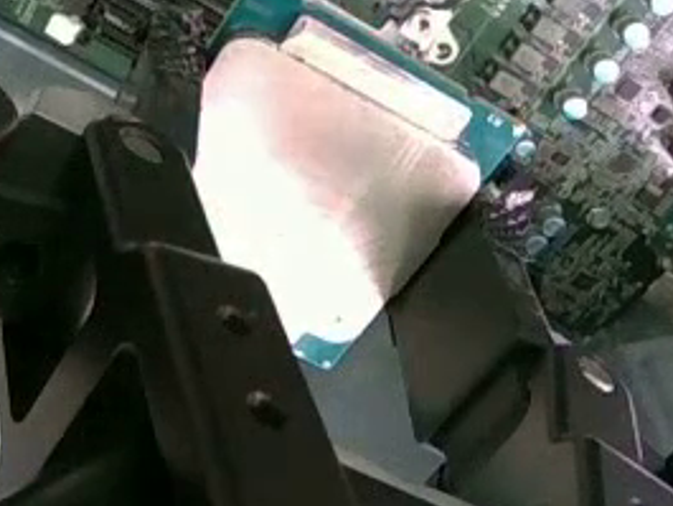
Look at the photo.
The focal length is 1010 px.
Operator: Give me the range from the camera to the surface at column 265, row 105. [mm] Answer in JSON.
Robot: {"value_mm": 138}
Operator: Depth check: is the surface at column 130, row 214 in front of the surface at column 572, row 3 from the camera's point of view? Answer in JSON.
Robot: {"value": true}
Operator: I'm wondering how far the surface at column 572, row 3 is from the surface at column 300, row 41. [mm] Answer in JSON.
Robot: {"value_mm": 197}
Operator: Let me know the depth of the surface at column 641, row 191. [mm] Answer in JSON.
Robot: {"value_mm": 353}
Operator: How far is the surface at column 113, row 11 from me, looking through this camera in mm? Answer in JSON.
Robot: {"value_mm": 304}
